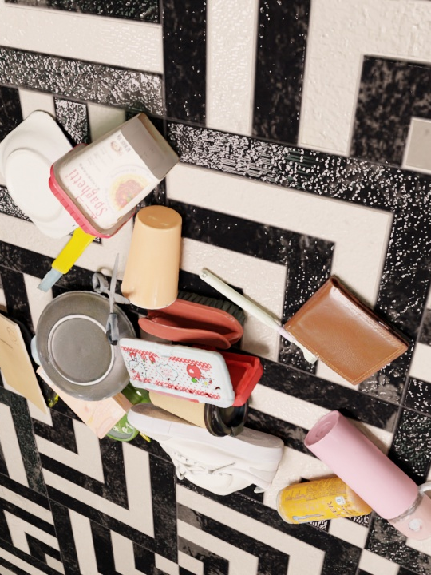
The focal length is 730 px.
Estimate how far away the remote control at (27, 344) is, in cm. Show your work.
Opposite edges: (10, 314), (37, 368)
Real size parallel to the image plane ~ 10.9 cm
Size in the image = sqrt((37 - 10)**2 + (368 - 314)**2) = 60 px
Distance = focal length * real size / size in the image = 730 * 10.9 / 60 = 132.6 cm
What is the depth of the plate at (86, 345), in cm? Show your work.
Opposite edges: (81, 291), (81, 400)
Real size parallel to the image plane ~ 16.9 cm
Size in the image = 400 - 291 = 109 px
Distance = focal length * real size / size in the image = 730 * 16.9 / 109 = 113.2 cm
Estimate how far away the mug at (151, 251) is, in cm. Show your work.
Opposite edges: (166, 206), (145, 308)
Real size parallel to the image plane ~ 13.9 cm
Size in the image = sqrt((166 - 145)**2 + (308 - 206)**2) = 104 px
Distance = focal length * real size / size in the image = 730 * 13.9 / 104 = 97.6 cm
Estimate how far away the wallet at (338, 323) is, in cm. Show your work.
Opposite edges: (308, 300), (383, 367)
Real size parallel to the image plane ~ 12.4 cm
Size in the image = sqrt((383 - 308)**2 + (367 - 300)**2) = 101 px
Distance = focal length * real size / size in the image = 730 * 12.4 / 101 = 89.6 cm
